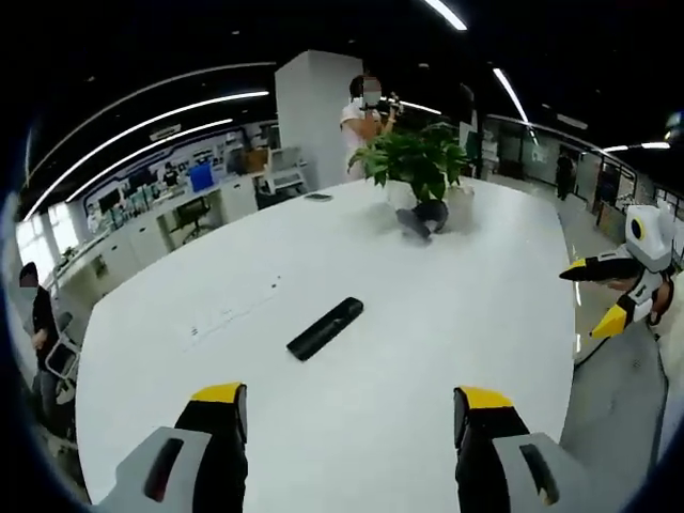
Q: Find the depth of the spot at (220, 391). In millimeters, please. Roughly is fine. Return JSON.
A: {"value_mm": 82}
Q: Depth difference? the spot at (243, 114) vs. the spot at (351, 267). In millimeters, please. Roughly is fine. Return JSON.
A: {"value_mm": 3160}
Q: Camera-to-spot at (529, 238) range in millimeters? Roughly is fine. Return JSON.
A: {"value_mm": 567}
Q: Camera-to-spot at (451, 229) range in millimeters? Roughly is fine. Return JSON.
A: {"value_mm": 634}
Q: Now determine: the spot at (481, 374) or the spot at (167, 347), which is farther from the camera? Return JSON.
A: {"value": "spot at (167, 347)"}
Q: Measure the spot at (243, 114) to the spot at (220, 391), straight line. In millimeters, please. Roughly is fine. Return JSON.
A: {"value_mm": 5579}
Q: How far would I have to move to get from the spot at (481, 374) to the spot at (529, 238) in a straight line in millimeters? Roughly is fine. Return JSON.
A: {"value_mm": 562}
